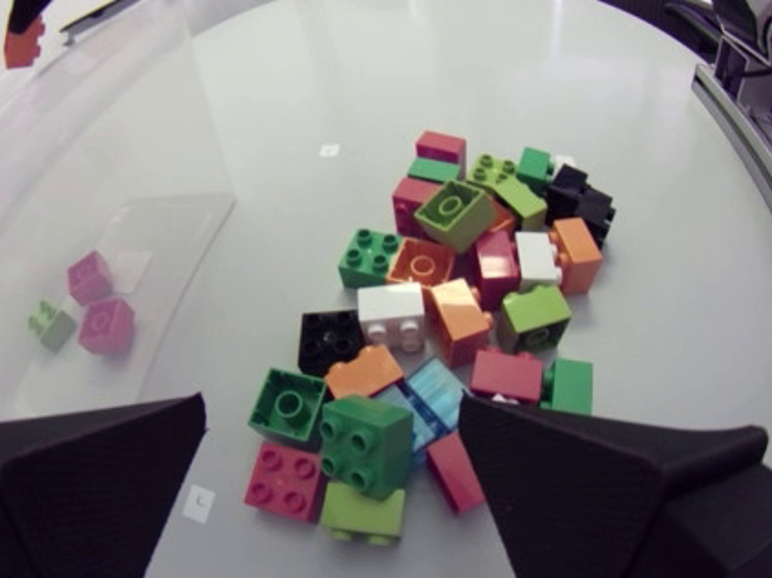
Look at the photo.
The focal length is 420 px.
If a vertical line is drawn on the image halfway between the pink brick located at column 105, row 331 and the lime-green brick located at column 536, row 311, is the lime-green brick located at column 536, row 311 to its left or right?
right

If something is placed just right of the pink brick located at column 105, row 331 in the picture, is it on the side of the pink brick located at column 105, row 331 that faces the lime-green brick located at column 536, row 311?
yes

